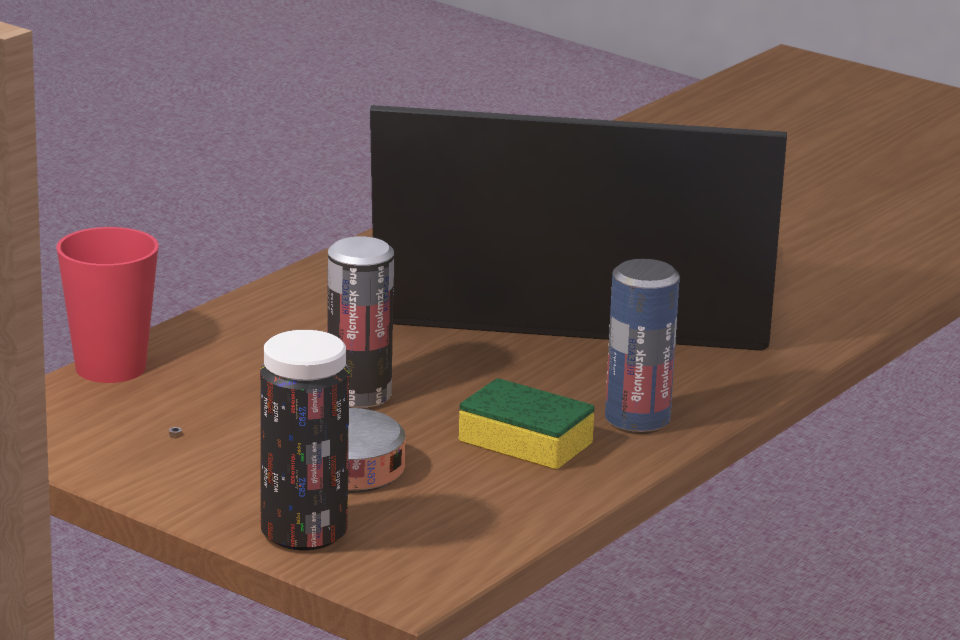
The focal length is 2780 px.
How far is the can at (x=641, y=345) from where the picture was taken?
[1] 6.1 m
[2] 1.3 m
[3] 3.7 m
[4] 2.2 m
4
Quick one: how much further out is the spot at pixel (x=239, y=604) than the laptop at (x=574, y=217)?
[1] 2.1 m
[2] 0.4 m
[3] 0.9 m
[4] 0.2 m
3
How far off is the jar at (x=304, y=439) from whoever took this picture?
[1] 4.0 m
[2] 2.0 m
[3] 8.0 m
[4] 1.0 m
2
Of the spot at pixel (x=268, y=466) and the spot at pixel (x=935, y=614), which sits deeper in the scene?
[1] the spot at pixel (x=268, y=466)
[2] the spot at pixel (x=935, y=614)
2
